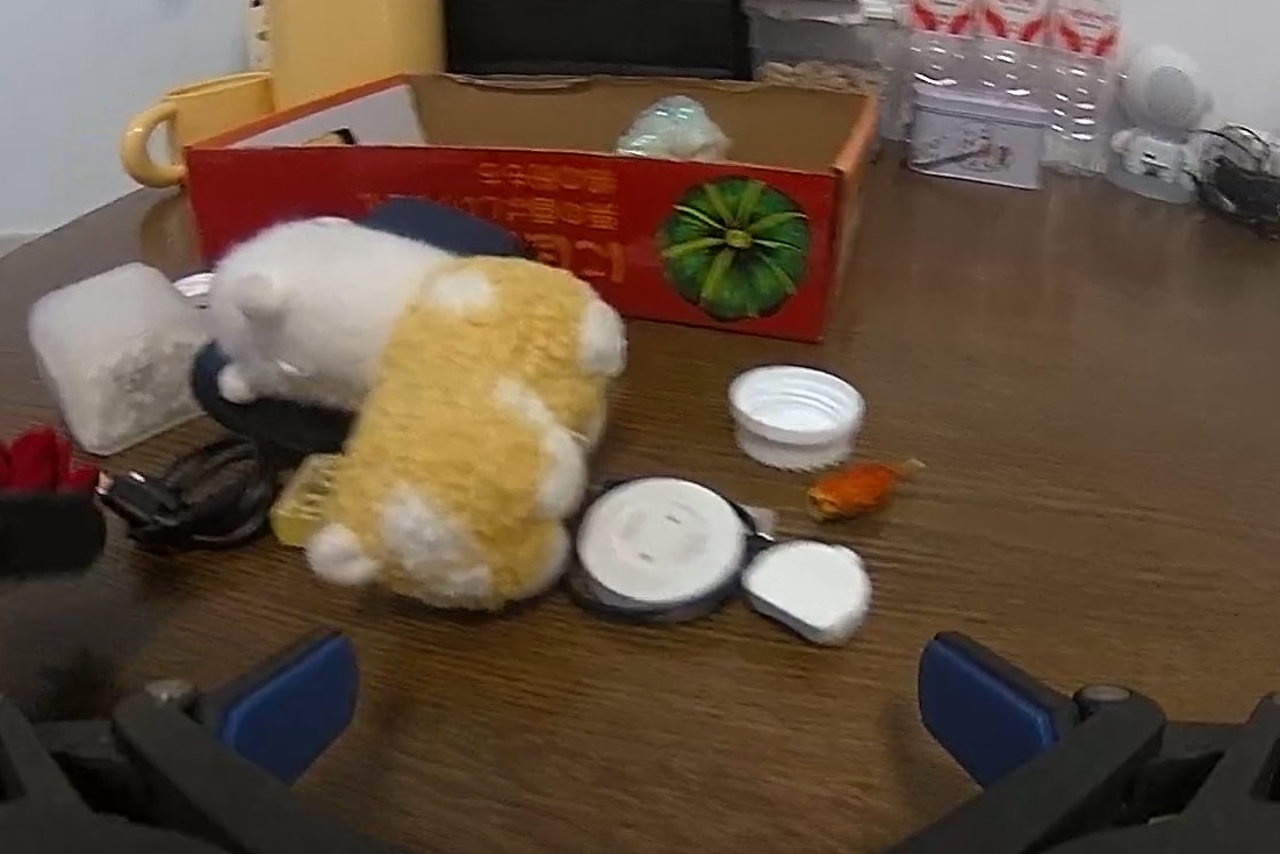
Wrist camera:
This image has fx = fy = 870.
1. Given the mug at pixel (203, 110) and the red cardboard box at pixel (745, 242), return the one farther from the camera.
the mug
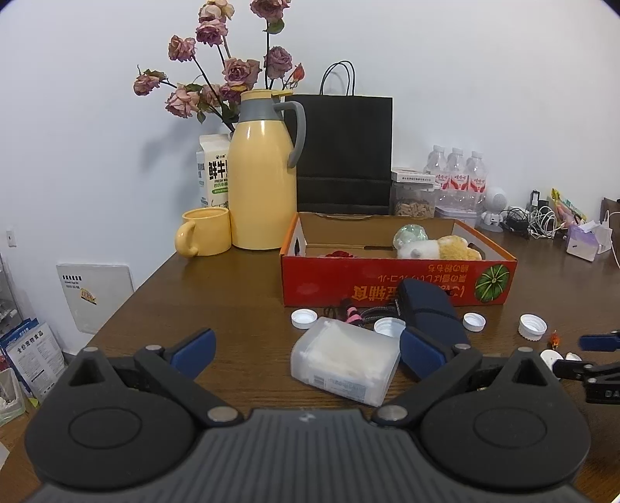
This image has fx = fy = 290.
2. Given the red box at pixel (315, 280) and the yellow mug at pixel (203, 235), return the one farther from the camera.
the yellow mug
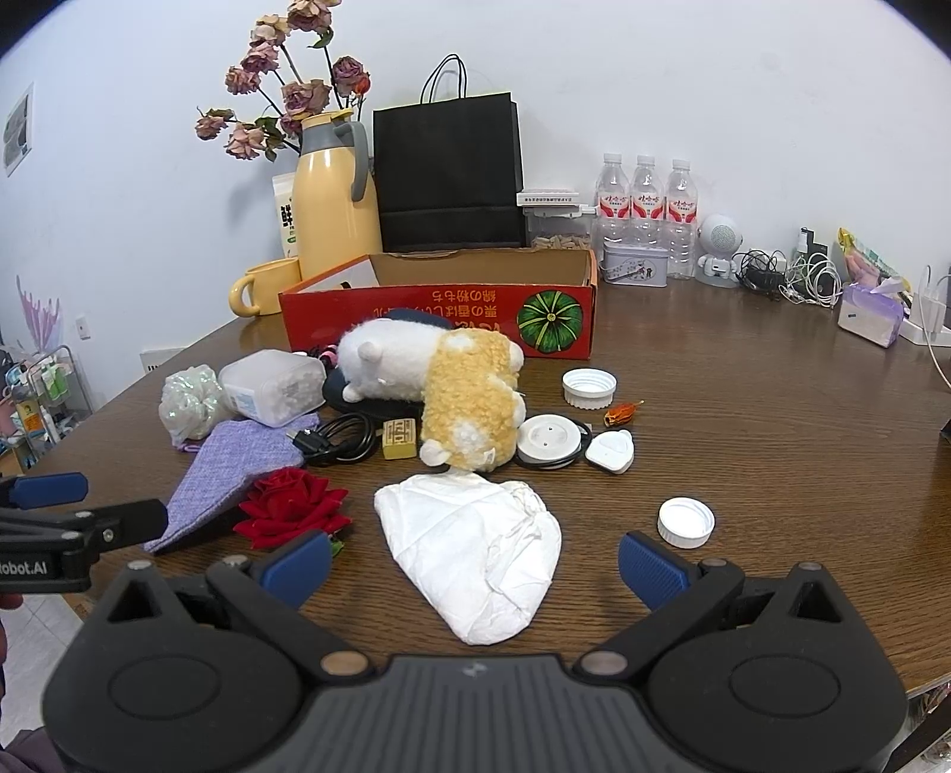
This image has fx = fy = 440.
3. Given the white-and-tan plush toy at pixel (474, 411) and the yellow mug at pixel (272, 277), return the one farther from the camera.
the yellow mug
